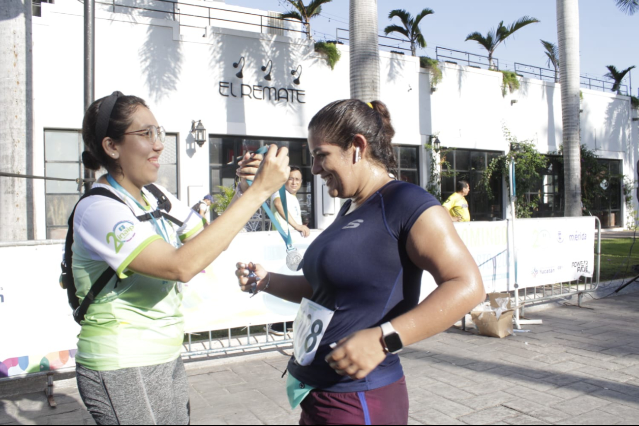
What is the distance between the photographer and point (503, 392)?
437 centimetres

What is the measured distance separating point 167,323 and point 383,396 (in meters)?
0.87

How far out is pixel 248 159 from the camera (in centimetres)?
208

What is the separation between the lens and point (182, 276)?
1665mm

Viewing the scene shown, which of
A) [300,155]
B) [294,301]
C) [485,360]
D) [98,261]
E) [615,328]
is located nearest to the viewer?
[98,261]

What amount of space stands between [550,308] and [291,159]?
8.82 m

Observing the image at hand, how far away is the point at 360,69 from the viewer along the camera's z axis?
11.5 metres

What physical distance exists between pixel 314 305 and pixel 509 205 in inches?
222

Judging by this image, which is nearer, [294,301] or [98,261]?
[98,261]

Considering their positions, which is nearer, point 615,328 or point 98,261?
point 98,261

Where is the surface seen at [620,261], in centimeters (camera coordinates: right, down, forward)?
(757, 122, 1277)

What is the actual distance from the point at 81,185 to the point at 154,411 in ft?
15.0

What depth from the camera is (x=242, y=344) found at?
5.86 m

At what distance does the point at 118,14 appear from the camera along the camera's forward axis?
1282 centimetres

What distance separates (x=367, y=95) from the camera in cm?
1141

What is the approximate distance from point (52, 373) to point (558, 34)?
17.0 meters

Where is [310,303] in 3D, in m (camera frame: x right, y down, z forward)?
(-0.03, 0.35, 1.95)

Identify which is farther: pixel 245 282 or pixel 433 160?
pixel 433 160

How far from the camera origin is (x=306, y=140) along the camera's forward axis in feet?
51.9

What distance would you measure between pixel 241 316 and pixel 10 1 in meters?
4.63

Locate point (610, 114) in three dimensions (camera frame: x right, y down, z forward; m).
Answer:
(14.15, -4.78, 24.72)

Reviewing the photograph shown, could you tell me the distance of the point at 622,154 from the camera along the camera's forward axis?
83.1 ft

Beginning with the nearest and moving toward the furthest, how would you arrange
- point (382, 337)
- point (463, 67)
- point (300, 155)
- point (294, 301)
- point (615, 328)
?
point (382, 337) < point (294, 301) < point (615, 328) < point (300, 155) < point (463, 67)
